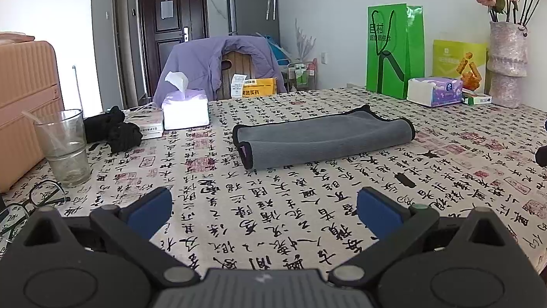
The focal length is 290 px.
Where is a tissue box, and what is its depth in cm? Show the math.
Position in the image: (185, 110)
Edges: (163, 111), (207, 106)
Span in pixels = sqrt((207 - 163)^2 + (111 - 106)^2) = 44 px
Physical span: about 9.9 cm
Distance = focal length * physical span / span in pixels = 290 * 9.9 / 44 = 65.2 cm
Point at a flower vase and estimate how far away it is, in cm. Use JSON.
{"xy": [507, 63], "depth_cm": 58.9}
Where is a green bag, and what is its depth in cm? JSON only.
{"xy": [395, 26], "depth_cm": 75.2}
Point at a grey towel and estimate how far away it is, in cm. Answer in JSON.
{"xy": [267, 144], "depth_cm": 42.2}
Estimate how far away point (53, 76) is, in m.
0.503
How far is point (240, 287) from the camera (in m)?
0.054
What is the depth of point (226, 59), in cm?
128.9
